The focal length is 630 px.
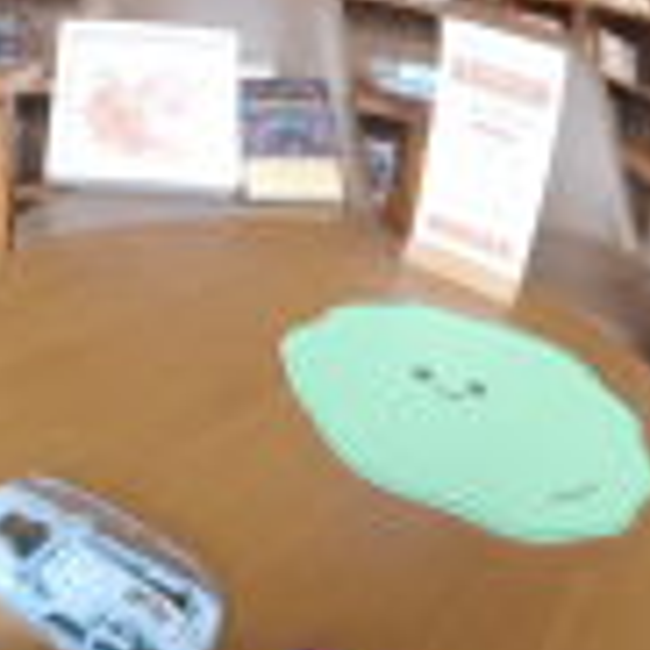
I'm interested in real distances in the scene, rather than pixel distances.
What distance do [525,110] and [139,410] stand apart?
379 millimetres

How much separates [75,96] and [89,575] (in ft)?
2.884

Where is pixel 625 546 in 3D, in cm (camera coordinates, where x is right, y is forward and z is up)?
(17.1, 29.5, -10.7)

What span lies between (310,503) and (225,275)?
0.235 m

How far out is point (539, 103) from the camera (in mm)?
461

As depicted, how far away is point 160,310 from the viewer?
403 millimetres

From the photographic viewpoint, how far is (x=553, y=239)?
112.3cm

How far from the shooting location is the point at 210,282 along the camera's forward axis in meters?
0.452

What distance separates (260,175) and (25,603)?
2.770 ft

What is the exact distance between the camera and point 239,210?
2.906 ft

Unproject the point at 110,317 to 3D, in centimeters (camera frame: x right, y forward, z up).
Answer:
(-13.5, 38.4, 0.6)

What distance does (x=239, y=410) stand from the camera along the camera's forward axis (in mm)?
325

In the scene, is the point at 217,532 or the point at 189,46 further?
the point at 189,46

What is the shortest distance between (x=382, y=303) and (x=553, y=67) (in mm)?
244

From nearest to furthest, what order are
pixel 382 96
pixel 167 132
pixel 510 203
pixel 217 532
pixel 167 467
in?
pixel 217 532, pixel 167 467, pixel 510 203, pixel 382 96, pixel 167 132

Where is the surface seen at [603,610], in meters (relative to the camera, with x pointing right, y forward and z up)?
(0.143, 0.254, -0.124)

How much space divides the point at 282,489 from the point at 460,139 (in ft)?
1.155

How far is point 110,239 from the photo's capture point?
1.629 feet

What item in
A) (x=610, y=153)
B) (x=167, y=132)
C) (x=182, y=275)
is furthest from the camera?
(x=610, y=153)

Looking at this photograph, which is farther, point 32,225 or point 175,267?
point 32,225

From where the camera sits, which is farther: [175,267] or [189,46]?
[189,46]

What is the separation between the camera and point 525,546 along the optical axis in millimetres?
280

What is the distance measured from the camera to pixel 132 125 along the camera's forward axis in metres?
0.915
